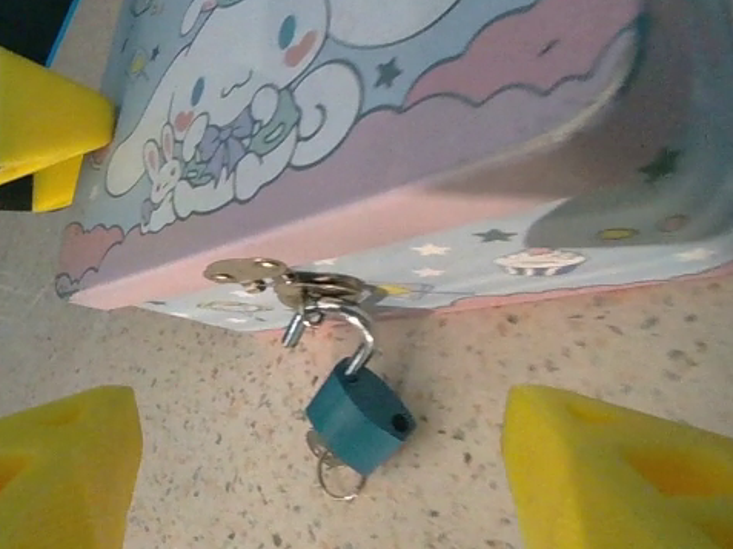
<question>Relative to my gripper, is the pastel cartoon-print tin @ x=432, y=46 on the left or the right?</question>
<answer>right</answer>
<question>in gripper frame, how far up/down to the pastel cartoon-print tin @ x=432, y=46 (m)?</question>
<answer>0.052 m up</answer>
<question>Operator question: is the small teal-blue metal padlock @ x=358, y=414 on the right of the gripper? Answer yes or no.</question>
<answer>yes</answer>
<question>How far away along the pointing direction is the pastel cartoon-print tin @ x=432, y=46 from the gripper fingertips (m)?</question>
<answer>~0.024 m</answer>
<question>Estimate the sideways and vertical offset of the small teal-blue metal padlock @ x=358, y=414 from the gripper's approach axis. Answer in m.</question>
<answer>0.010 m to the right; 0.042 m down</answer>
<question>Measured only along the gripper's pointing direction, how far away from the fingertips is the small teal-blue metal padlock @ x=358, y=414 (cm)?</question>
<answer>~4.0 cm</answer>
